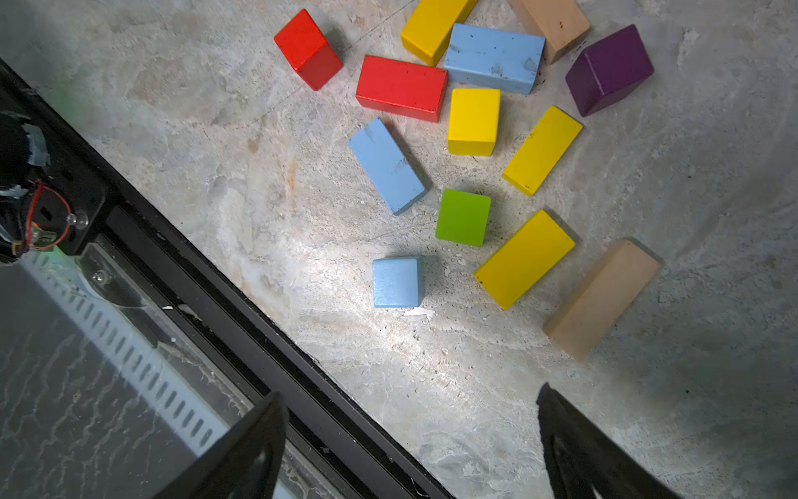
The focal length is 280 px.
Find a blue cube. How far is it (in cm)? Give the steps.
Location: (396, 282)
Endpoints: (397, 257), (399, 307)
Span in pixels = √((399 - 397)² + (307 - 257)²) = 50 px
Physical span ≈ 3.1 cm
Depth = focal length × physical span / span in pixels = 280 × 3.1 / 50 = 17.4 cm
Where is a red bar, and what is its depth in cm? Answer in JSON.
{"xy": [401, 85], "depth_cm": 19.6}
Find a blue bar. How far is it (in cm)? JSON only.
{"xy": [386, 166], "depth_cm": 19.8}
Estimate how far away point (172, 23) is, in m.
0.240
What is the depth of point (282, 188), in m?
0.226
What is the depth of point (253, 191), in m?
0.230
